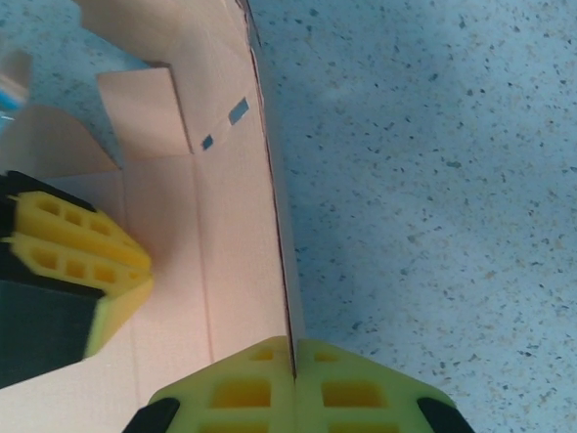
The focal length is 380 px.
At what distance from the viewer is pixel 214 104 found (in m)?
0.16

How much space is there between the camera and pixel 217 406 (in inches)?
2.69

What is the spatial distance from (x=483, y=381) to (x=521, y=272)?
59mm

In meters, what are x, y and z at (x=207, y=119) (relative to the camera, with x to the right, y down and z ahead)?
(-0.036, -0.043, 0.168)

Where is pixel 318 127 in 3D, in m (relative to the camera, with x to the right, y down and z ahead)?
(0.016, -0.047, 0.200)

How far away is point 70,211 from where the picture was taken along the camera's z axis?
0.554ft

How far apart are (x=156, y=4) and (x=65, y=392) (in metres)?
0.18

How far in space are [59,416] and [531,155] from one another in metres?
0.27

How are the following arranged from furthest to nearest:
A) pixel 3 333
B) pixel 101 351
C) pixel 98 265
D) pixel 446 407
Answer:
pixel 101 351 → pixel 98 265 → pixel 3 333 → pixel 446 407

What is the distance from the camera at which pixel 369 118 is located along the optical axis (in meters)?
0.20

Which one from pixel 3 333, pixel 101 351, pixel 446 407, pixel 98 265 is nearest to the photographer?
pixel 446 407

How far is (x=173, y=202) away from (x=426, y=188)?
12.8 cm

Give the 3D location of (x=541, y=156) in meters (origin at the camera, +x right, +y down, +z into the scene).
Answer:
(0.130, -0.031, 0.195)

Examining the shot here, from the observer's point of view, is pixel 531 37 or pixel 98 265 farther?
pixel 531 37

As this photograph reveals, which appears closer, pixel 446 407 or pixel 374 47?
pixel 446 407

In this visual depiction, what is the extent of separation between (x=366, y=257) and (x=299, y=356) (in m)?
0.12

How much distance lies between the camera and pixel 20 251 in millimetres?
134

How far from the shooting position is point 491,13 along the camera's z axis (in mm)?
198

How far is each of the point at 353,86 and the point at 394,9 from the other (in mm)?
47

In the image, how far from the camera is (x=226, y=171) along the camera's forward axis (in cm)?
16.2

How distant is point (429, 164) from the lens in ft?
0.65

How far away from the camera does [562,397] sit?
19.1cm
